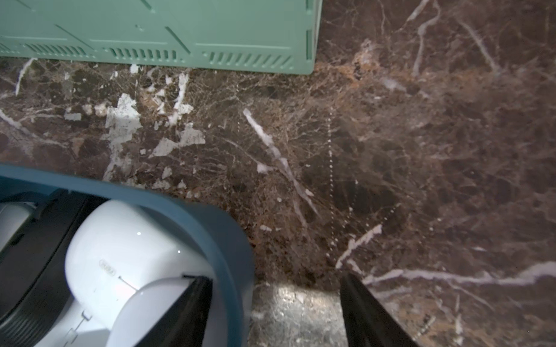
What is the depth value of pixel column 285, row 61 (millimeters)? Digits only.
130
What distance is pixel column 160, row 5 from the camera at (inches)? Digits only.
3.8
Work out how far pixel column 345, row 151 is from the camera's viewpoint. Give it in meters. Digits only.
0.135
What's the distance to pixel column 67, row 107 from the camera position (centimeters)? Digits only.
17.0
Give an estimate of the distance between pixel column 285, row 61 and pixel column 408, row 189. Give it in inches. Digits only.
4.3
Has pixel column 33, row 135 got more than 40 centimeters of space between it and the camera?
no
